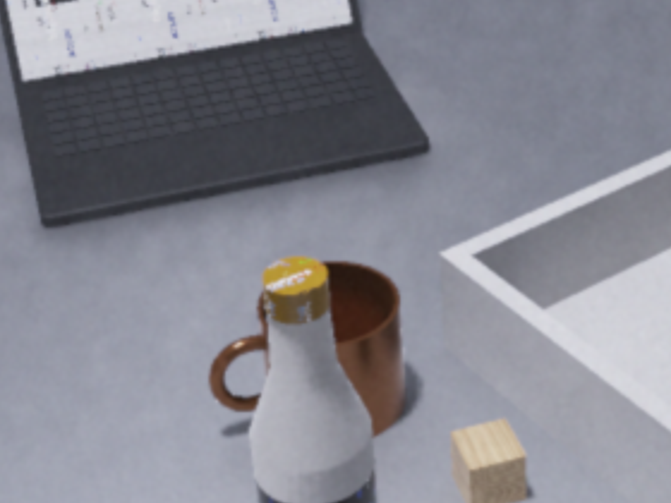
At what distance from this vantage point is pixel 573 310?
41.77 inches

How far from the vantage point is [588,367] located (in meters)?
0.90

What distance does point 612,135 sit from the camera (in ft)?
4.10

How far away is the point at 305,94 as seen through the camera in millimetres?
1313

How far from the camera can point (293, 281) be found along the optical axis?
0.72 metres

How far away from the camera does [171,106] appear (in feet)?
4.30

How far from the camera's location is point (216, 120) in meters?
1.29

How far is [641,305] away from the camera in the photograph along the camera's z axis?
1.06 meters
